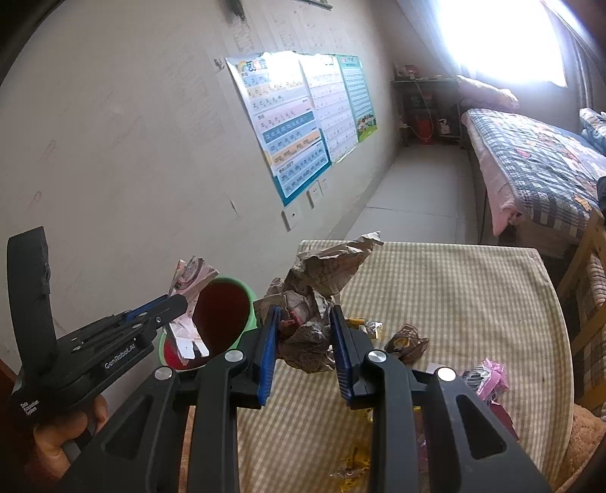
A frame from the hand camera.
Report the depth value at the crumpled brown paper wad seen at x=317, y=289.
around 130 mm
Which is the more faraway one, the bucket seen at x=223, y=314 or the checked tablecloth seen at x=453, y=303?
the bucket
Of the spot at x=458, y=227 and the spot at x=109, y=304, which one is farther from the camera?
the spot at x=458, y=227
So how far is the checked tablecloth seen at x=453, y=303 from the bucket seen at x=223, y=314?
around 503 mm
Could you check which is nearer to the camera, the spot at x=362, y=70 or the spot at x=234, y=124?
the spot at x=234, y=124
